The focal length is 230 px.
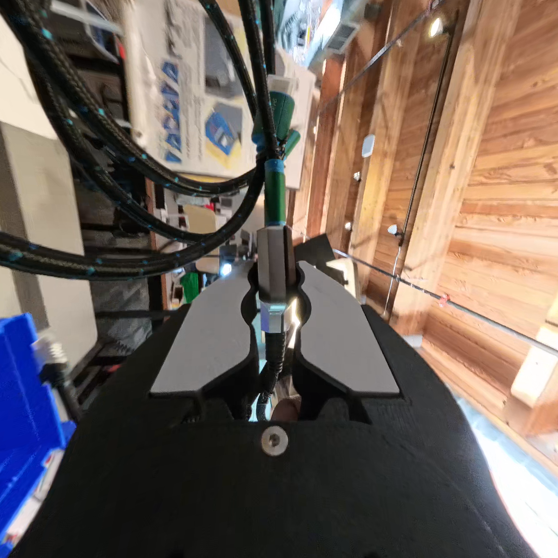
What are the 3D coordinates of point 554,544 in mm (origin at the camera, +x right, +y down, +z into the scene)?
(1484, 1428, 1260)

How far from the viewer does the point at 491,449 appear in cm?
147.8

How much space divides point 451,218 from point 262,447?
300.6 cm

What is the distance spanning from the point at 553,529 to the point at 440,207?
7.648ft

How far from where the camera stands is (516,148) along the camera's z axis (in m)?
1.910

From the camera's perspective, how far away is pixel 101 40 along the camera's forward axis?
1508mm

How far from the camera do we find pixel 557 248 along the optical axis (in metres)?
1.666

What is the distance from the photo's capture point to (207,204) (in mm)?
2166

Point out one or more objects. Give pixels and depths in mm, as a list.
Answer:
- grey hub (273,265): 109 mm

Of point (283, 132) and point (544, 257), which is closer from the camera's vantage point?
point (283, 132)

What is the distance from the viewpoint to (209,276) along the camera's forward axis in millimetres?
3650

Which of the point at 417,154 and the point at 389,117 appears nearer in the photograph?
the point at 417,154

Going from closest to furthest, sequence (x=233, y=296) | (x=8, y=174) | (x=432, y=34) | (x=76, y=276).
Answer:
1. (x=76, y=276)
2. (x=233, y=296)
3. (x=8, y=174)
4. (x=432, y=34)

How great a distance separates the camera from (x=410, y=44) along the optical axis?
2908 mm

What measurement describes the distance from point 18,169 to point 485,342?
2946mm

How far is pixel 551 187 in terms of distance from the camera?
170.2 centimetres

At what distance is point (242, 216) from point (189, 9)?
54.3cm

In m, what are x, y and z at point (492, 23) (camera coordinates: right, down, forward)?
(1.721, -2.062, 1.890)
